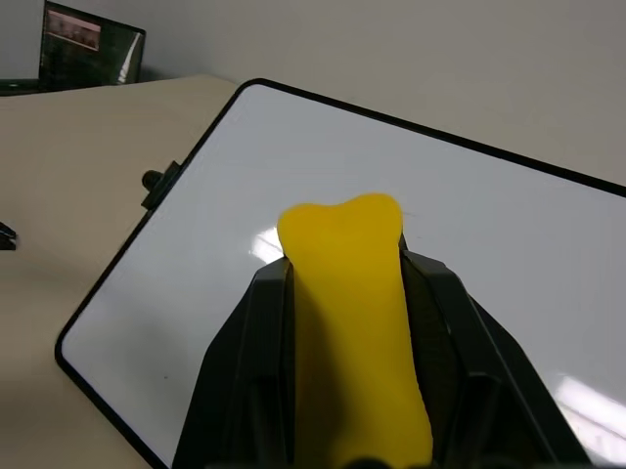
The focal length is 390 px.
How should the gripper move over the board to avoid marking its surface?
Gently, without scraping or pressing hard.
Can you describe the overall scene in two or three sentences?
A white board with a black border and rounded corners lies on a beige tabletop. Dark gripper parts and a yellow piece with a wavy top edge fill the lower middle of the view. A dark screen-like object stands in the background near a plain grey wall.
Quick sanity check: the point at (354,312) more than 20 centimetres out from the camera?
no
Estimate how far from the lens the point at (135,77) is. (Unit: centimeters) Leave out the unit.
78.7
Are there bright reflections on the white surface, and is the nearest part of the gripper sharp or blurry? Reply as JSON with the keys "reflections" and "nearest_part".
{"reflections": true, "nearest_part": "blurry"}
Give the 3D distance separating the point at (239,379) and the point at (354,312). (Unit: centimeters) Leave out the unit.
3.5
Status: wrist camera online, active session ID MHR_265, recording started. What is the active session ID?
The active session ID is MHR_265.
